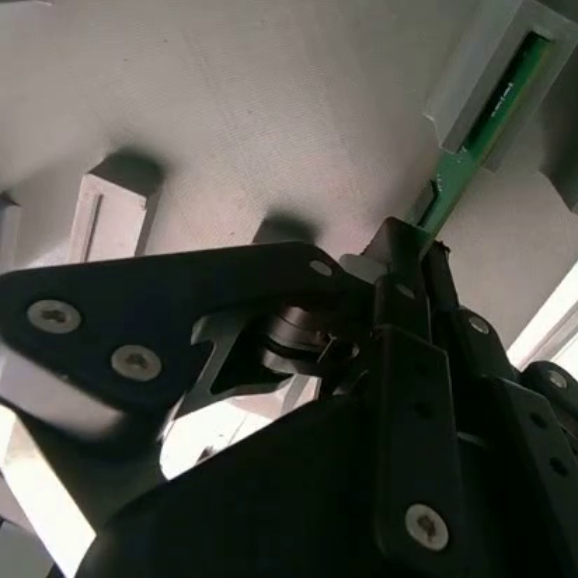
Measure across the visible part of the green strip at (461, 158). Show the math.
Real size ≈ 5.8 cm
Edges: (419, 225), (541, 37)
Size in pixels = sqrt((541 - 419)^2 + (225 - 37)^2) = 224 px
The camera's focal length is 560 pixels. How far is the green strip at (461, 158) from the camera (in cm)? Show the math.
Depth = focal length * real size / size in pixels = 560 * 5.8 / 224 = 14.5 cm
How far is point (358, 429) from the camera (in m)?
0.08
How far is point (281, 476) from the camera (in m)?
0.07
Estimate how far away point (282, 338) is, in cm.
11.2
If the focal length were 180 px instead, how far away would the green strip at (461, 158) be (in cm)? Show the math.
Depth = focal length * real size / size in pixels = 180 * 5.8 / 224 = 4.7 cm
